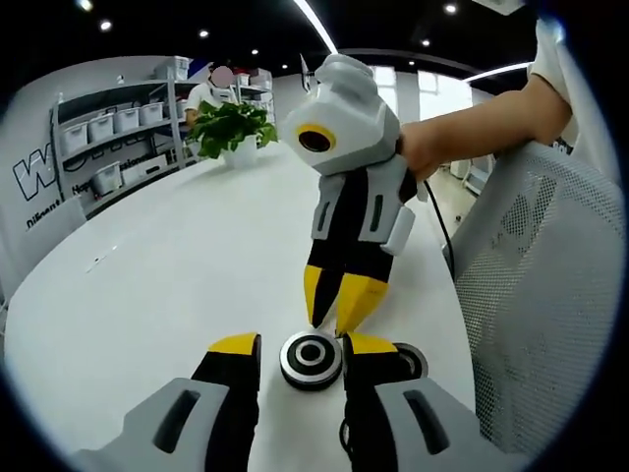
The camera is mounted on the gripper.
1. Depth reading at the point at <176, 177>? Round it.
~85 cm
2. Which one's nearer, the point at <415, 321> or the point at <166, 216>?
the point at <415, 321>
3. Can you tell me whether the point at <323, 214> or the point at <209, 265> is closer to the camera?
the point at <323, 214>
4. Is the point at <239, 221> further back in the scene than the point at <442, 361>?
yes
